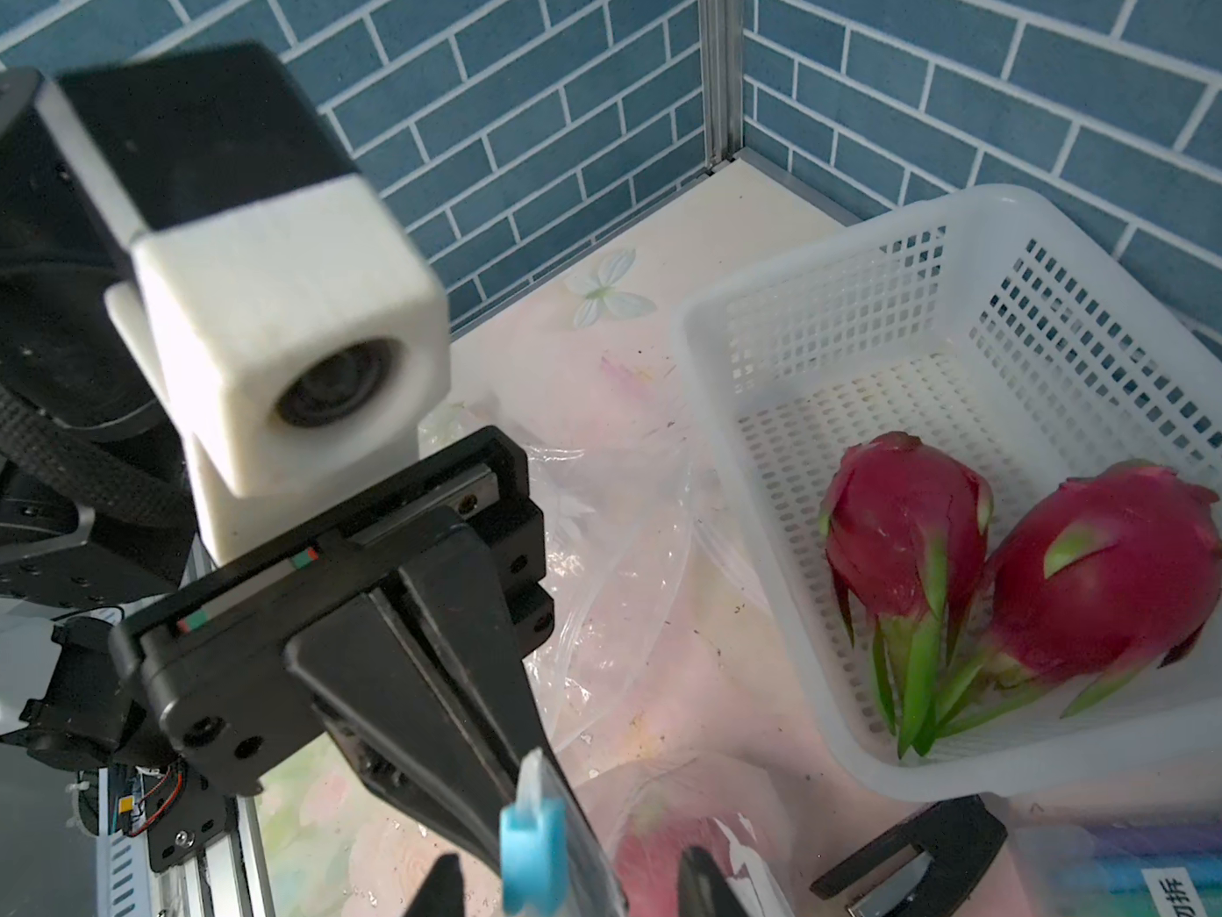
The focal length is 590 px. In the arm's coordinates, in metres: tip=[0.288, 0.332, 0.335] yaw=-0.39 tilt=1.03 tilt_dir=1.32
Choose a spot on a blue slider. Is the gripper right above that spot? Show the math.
Blue slider: pixel (533, 851)
Going straight down, the gripper lands at: (558, 874)
Error right in the image ≈ -0.002 m
Error up in the image ≈ 0.002 m
Image right, in the arm's axes = (cos(yaw), sin(yaw)) = (cos(-0.39), sin(-0.39)) = (0.925, -0.380)
Image up, in the arm's axes = (-sin(yaw), cos(yaw)) = (0.380, 0.925)
Move = error right × image right + error up × image up = -0.002 × (0.925, -0.380) + 0.002 × (0.380, 0.925) = (-0.001, 0.003) m
Goal = tip + move = (0.288, 0.332) + (-0.001, 0.003) = (0.287, 0.335) m
Distance to move = √((-0.001)² + 0.003²) = 0.003 m
Lined up (within 0.02 m)? 0.003 < 0.02, so yes
